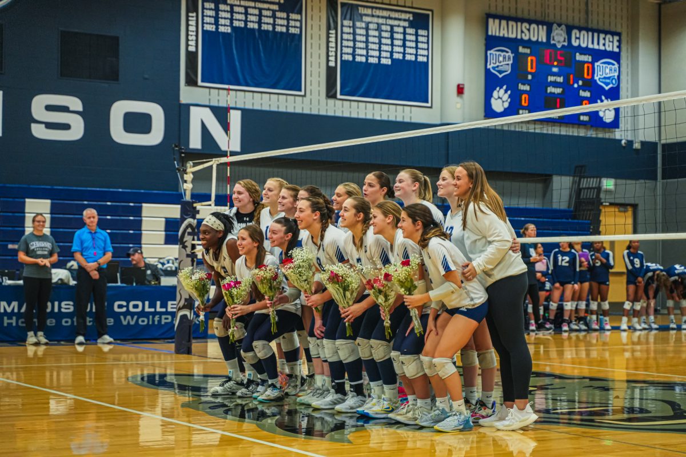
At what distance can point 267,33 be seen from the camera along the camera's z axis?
17.5 m

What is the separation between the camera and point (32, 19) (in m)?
15.2

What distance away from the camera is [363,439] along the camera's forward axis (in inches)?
183

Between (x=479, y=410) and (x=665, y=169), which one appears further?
(x=665, y=169)

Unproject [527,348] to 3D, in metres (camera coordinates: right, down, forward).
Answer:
(1.10, 0.71, 5.02)

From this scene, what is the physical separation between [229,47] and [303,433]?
44.1 ft

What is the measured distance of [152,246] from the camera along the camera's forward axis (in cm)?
1580

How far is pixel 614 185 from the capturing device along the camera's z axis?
2062cm

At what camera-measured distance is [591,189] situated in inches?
773

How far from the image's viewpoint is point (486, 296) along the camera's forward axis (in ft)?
16.3

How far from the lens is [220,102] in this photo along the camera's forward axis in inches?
675

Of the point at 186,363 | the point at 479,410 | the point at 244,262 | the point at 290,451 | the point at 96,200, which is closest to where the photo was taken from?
the point at 290,451

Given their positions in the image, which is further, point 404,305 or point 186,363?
point 186,363

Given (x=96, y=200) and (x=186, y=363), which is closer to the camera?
(x=186, y=363)

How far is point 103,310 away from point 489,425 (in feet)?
24.3

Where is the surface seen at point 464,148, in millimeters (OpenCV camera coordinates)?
(2691, -1779, 18734)

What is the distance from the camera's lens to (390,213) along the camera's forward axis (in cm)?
530

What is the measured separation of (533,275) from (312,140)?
6.18m

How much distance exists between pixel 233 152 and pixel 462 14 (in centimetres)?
648

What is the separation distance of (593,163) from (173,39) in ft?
33.2

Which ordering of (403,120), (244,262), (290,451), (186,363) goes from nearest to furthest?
(290,451)
(244,262)
(186,363)
(403,120)

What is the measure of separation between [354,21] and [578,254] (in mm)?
7236

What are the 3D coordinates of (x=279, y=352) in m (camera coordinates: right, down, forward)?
(-0.55, 1.07, 7.30)
